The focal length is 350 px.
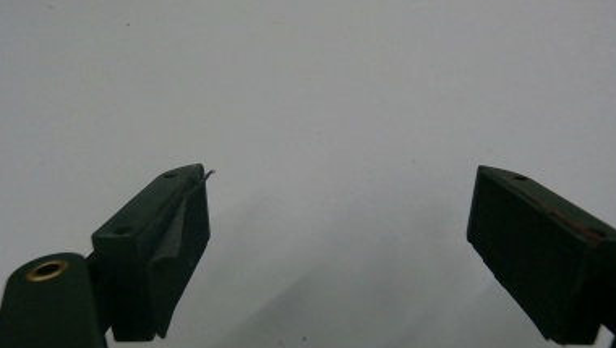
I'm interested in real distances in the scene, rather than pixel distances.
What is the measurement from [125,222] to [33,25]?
0.277 metres

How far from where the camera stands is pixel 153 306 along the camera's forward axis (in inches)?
2.67

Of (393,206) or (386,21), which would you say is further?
(386,21)

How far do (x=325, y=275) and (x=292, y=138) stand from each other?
6.9cm

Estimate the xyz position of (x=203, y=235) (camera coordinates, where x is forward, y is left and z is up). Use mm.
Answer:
(95, 28, -17)

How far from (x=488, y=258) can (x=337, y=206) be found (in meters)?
0.066

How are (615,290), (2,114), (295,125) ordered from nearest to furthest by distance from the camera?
(615,290) < (295,125) < (2,114)

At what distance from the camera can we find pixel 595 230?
6.6 cm

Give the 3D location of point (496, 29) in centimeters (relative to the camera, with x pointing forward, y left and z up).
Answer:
(20.7, -11.2, 8.6)

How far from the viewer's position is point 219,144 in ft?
0.562

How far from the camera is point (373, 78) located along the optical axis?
0.191 metres

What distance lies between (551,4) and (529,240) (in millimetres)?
213

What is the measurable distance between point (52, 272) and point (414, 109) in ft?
0.518

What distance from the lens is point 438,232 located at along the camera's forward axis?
5.40 inches

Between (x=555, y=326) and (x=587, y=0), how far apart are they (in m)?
0.237

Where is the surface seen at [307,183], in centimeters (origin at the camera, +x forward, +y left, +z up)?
(15.4, 0.0, -0.4)

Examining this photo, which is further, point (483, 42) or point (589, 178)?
point (483, 42)

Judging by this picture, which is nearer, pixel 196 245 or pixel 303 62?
pixel 196 245

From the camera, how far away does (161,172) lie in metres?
0.165

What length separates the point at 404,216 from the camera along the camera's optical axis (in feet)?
0.466

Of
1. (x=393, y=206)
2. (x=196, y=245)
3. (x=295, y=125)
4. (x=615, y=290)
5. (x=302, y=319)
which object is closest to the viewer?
(x=615, y=290)

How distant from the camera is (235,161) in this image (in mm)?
165

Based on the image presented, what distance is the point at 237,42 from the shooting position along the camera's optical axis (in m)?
0.219
